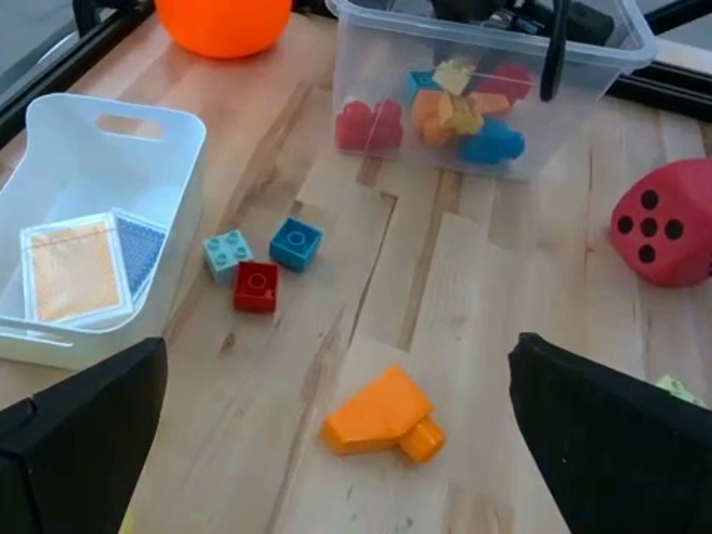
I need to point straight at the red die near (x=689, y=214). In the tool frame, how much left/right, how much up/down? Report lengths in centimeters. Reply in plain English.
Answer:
The alignment correction needed for the red die near (x=689, y=214) in the end effector's frame is 29.8 centimeters right and 2.9 centimeters down.
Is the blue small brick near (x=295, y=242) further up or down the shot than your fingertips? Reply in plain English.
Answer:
The blue small brick near (x=295, y=242) is further up in the shot.
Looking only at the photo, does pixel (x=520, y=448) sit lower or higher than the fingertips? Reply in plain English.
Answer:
Pixel (x=520, y=448) is lower in the photo.
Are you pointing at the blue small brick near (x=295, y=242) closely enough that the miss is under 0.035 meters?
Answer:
No
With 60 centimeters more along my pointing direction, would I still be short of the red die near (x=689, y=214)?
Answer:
No
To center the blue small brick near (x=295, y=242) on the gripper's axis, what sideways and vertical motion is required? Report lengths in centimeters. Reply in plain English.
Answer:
In the gripper's frame, pointing the fingers straight at the blue small brick near (x=295, y=242) calls for a shift of 0.8 centimeters left and 5.5 centimeters down.
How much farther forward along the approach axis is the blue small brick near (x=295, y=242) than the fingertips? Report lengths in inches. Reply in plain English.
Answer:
For the fingertips to be even with the blue small brick near (x=295, y=242), the arm must advance 10.9 inches.
